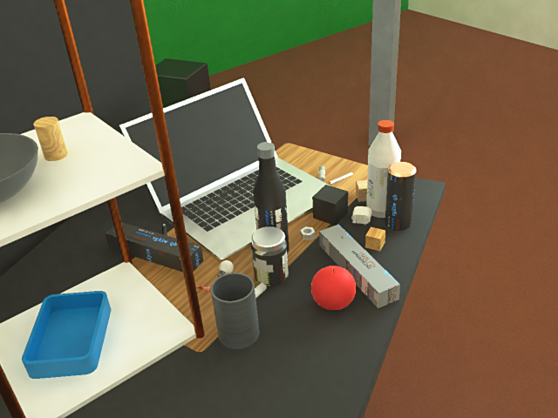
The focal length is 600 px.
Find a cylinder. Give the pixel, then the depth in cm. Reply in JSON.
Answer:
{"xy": [51, 138], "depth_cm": 83.5}

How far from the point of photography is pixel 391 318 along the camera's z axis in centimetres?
101.4

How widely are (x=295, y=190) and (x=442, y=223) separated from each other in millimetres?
1362

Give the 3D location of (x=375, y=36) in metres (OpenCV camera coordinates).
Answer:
(0.441, -0.791, 2.754)

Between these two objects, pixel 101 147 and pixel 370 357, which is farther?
pixel 370 357

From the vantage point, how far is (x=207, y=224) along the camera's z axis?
124.3 cm

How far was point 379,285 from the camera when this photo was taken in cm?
102.9

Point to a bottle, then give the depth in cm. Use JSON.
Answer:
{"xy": [269, 192], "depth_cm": 107.7}

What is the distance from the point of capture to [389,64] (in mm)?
2804

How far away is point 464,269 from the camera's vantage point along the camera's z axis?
2.28 meters

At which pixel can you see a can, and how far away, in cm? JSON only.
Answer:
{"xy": [399, 195], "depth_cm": 115.6}

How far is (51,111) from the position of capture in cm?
125.2

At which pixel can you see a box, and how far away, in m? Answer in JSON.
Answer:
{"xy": [154, 247], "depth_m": 1.145}

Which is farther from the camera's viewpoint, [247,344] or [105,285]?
[105,285]

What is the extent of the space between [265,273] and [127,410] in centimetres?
32.6

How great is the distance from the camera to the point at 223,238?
120.2 centimetres

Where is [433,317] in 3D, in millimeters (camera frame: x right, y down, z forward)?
(537, 376, 2088)

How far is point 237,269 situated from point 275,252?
121mm

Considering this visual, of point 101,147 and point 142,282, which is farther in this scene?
point 142,282

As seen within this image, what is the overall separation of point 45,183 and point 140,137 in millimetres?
487

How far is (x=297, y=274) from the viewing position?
44.03 inches
